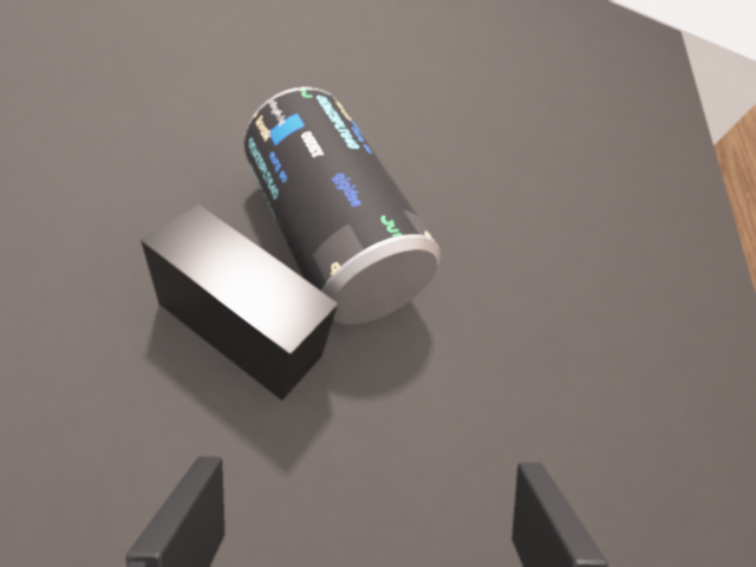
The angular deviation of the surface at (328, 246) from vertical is 38°.
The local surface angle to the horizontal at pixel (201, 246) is 0°.
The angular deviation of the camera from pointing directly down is 39°.
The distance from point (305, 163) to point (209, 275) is 7 cm.
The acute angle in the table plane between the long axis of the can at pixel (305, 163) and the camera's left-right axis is 63°.
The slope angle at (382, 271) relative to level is 90°.
